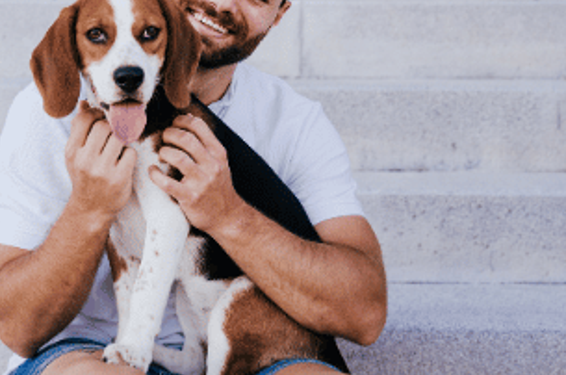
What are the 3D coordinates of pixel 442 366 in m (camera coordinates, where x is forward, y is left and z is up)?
(2.54, -0.44, -0.50)

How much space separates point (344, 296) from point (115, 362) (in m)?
0.51

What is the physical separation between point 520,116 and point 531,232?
494 millimetres

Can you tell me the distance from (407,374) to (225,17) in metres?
1.16

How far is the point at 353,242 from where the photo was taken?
2042 mm

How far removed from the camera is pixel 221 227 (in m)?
1.83

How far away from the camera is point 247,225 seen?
1839 mm

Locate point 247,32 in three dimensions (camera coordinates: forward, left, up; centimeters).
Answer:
(205, 8, 37)

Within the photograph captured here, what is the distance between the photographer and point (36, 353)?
6.21ft

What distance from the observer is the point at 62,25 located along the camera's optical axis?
172 centimetres

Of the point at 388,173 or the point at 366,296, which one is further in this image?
the point at 388,173

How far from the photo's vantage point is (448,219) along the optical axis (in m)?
2.87

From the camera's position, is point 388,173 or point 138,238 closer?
point 138,238

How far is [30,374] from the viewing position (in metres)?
1.83

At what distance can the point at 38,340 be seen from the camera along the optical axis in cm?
186

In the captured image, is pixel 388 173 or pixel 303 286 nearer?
pixel 303 286

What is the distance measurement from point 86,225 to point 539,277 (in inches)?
67.6

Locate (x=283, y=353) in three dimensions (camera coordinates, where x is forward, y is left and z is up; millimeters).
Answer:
(1923, 3, -359)

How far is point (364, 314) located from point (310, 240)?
0.20m

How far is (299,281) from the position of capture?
1860mm

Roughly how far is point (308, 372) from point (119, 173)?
557mm
